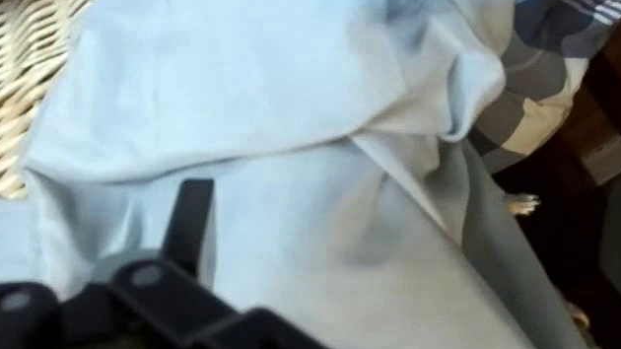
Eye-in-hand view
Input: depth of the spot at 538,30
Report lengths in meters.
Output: 0.713 meters
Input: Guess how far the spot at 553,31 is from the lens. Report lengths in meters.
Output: 0.756 meters
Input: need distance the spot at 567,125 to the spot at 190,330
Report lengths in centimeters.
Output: 88.9 centimeters
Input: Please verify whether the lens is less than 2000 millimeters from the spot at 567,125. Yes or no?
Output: Yes
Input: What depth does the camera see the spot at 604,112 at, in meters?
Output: 0.890 meters
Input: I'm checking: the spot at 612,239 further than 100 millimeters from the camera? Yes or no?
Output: Yes
